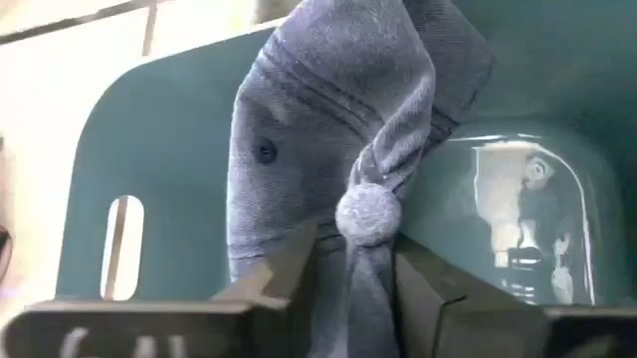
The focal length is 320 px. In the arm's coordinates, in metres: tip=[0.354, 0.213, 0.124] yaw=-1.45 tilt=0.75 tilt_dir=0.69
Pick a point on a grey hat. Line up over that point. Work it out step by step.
Grey hat: at (328, 118)
Where the gripper would land: (350, 238)
Error right in the picture ≈ 0.002 m
Error up in the picture ≈ 0.034 m
Picture right, in the arm's axes = (cos(yaw), sin(yaw)) = (cos(-1.45), sin(-1.45)) = (0.121, -0.993)
Picture up, in the arm's axes = (-sin(yaw), cos(yaw)) = (0.993, 0.121)
Move = error right × picture right + error up × picture up = 0.002 × (0.121, -0.993) + 0.034 × (0.993, 0.121) = (0.034, 0.002) m
Target = tip + move = (0.354, 0.213) + (0.034, 0.002) = (0.388, 0.215) m
Length of the move = √(0.034² + 0.002²) = 0.034 m
Lined up before the move (within 0.02 m)? 0.034 ≥ 0.02, so no
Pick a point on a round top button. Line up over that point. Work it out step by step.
Round top button: at (367, 211)
Where the gripper would land: (350, 238)
Error right in the picture ≈ 0.016 m
Error up in the picture ≈ 0.003 m
Picture right, in the arm's axes = (cos(yaw), sin(yaw)) = (cos(-1.45), sin(-1.45)) = (0.121, -0.993)
Picture up, in the arm's axes = (-sin(yaw), cos(yaw)) = (0.993, 0.121)
Move = error right × picture right + error up × picture up = 0.016 × (0.121, -0.993) + 0.003 × (0.993, 0.121) = (0.005, -0.016) m
Target = tip + move = (0.354, 0.213) + (0.005, -0.016) = (0.359, 0.197) m
Length of the move = √(0.005² + (-0.016)²) = 0.017 m
Lined up before the move (within 0.02 m)? 0.017 < 0.02, so yes
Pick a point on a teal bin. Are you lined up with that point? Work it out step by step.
Teal bin: at (170, 170)
Where the gripper would land: (350, 238)
Error right in the picture ≈ -0.126 m
Error up in the picture ≈ 0.048 m
Picture right, in the arm's axes = (cos(yaw), sin(yaw)) = (cos(-1.45), sin(-1.45)) = (0.121, -0.993)
Picture up, in the arm's axes = (-sin(yaw), cos(yaw)) = (0.993, 0.121)
Move = error right × picture right + error up × picture up = -0.126 × (0.121, -0.993) + 0.048 × (0.993, 0.121) = (0.032, 0.131) m
Target = tip + move = (0.354, 0.213) + (0.032, 0.131) = (0.386, 0.344) m
Length of the move = √(0.032² + 0.131²) = 0.135 m
Lined up (within 0.02 m)? 0.135 ≥ 0.02, so no
